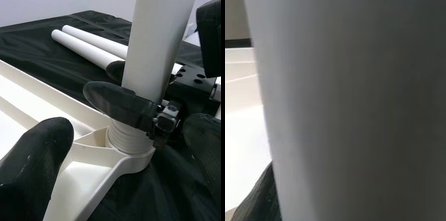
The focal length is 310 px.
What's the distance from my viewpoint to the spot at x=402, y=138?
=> The estimated depth of the spot at x=402, y=138 from the camera is 5.2 centimeters.
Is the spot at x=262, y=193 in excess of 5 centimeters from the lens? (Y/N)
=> Y.
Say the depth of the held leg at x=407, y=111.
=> The estimated depth of the held leg at x=407, y=111 from the camera is 5.0 centimeters.
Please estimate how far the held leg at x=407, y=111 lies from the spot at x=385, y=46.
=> Taking depth into account, the held leg at x=407, y=111 and the spot at x=385, y=46 are 1.1 centimeters apart.
